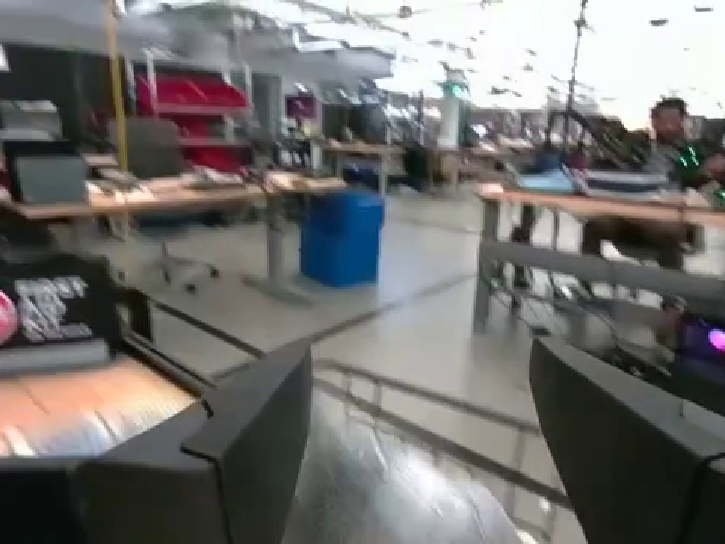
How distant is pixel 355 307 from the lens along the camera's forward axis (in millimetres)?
3174

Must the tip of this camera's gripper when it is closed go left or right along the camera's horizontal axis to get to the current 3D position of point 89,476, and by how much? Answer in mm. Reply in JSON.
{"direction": "left", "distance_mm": 33}

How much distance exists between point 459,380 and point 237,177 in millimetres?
1688

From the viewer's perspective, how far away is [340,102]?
4.769 meters

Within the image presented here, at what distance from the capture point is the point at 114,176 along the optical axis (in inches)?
104.26

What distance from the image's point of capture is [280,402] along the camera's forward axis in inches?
3.16

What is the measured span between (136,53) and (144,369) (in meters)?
5.119

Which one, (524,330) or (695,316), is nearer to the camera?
(695,316)

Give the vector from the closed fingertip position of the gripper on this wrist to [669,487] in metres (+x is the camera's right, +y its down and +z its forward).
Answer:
(0.027, 0.009, -0.047)

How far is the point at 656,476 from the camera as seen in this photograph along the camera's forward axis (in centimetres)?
6.4

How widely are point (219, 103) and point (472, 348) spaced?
144.59 inches

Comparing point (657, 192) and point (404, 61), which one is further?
point (404, 61)

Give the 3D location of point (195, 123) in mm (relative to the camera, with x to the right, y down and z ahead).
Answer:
(-1615, -1444, 4765)

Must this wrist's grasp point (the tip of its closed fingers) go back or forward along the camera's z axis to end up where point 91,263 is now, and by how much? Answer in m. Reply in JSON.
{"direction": "forward", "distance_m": 0.464}

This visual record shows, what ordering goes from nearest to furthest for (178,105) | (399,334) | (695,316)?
(695,316) → (399,334) → (178,105)

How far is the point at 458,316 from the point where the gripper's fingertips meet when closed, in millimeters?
3002

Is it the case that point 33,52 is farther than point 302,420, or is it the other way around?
point 33,52

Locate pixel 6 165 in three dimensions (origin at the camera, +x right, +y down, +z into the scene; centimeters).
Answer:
(-135.9, -40.7, 188.0)

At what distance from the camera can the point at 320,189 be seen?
2.974 metres

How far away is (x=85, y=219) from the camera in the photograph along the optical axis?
2410 mm

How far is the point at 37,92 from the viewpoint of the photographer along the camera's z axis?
13.644 feet

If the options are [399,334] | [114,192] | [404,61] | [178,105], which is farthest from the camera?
[178,105]

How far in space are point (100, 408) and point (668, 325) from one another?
6.000 feet

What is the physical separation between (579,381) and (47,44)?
17.629 feet

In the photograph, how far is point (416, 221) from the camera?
544.8cm

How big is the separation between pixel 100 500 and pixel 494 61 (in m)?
4.042

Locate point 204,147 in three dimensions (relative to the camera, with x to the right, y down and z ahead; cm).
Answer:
(-124.6, -98.7, 388.8)
